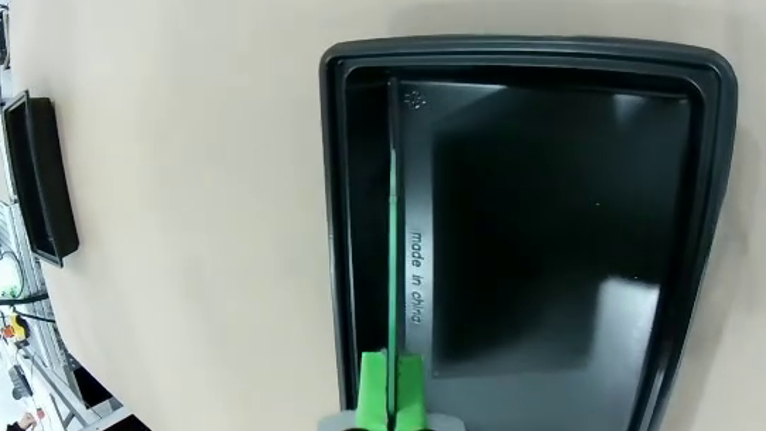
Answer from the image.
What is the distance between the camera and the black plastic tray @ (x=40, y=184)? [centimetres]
~42.1 centimeters
